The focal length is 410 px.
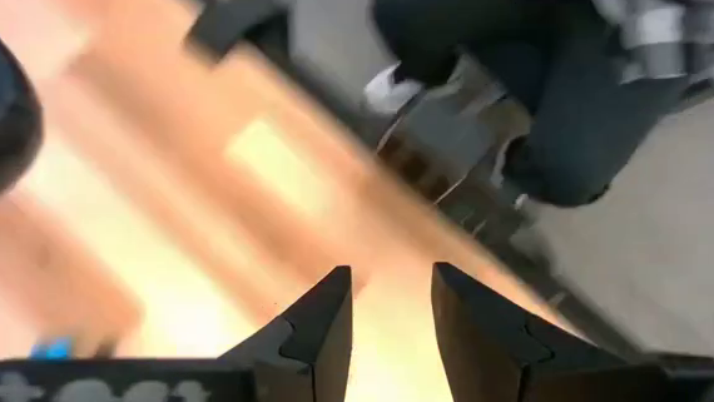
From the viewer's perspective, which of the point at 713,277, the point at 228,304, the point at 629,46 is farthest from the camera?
the point at 713,277

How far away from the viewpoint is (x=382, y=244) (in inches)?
8.93

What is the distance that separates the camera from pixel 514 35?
0.72m

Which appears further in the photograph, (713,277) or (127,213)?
(713,277)

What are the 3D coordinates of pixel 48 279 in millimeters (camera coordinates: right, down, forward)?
(-153, 39, 199)

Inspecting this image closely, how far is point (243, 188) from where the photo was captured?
225 millimetres

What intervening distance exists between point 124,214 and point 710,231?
1086 millimetres

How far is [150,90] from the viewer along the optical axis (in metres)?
0.23

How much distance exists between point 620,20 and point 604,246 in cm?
42.6

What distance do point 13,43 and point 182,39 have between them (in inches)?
3.55

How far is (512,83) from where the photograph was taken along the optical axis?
0.76m

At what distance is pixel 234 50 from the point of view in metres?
0.25

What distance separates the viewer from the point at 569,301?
0.23 meters

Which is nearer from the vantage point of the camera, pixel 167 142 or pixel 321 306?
pixel 321 306

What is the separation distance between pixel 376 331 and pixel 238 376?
7.42 inches

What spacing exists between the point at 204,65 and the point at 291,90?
0.05 m

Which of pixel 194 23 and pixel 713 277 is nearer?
pixel 194 23

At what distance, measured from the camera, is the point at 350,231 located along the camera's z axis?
227mm

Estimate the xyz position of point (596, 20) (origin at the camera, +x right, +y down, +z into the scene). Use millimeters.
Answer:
(375, -282, 635)

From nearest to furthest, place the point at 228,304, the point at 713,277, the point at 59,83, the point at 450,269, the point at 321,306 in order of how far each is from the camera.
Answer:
the point at 321,306 < the point at 450,269 < the point at 228,304 < the point at 59,83 < the point at 713,277

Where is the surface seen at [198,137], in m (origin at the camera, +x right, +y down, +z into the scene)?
(-0.089, -0.036, 0.230)

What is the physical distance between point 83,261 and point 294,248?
0.348ft

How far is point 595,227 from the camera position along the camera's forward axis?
81.5 centimetres
